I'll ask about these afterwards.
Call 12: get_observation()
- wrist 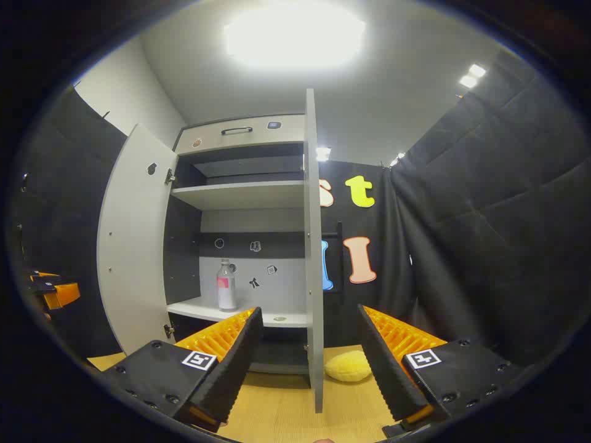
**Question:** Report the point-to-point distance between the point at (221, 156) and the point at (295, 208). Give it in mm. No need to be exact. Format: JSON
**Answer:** {"result_mm": 420}

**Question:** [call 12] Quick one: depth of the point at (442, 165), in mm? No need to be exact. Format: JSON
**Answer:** {"result_mm": 787}

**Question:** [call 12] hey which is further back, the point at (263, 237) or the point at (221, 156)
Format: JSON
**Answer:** {"result": "point at (263, 237)"}

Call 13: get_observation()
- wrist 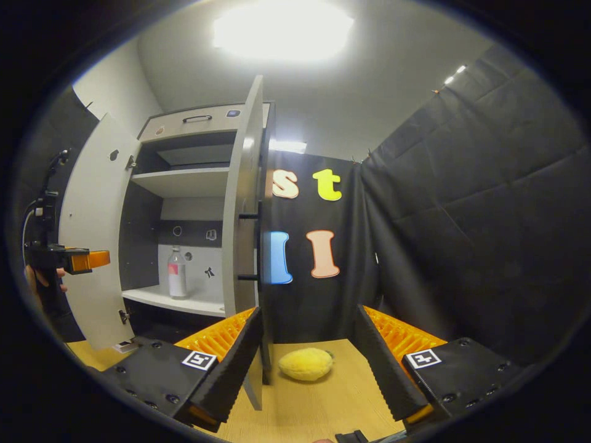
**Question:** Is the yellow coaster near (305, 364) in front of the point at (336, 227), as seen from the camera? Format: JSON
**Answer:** {"result": true}

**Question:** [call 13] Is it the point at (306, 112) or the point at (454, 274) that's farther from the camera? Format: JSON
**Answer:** {"result": "point at (306, 112)"}

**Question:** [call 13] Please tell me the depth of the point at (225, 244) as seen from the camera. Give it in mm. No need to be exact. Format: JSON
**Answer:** {"result_mm": 259}

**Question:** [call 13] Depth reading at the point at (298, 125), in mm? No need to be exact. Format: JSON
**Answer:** {"result_mm": 2242}

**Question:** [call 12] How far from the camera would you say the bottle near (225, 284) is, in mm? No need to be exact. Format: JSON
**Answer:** {"result_mm": 630}

